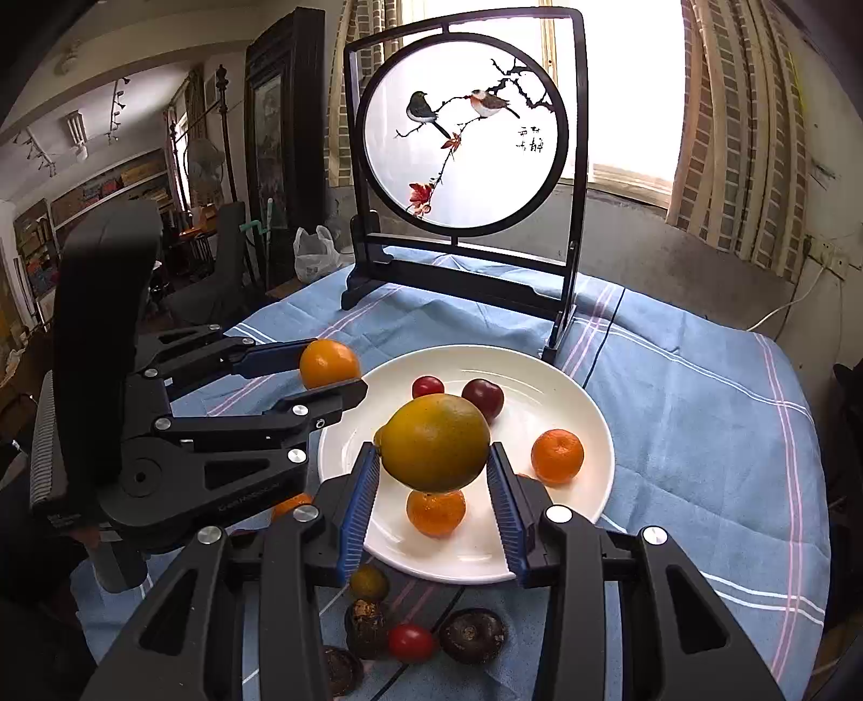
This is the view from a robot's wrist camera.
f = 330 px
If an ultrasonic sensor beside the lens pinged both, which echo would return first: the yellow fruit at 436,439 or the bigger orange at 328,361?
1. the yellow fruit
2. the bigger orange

1

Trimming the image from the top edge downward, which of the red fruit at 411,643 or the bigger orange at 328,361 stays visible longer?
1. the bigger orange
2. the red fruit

2

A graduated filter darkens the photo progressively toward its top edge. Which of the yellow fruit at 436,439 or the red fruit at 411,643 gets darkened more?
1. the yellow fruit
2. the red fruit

1

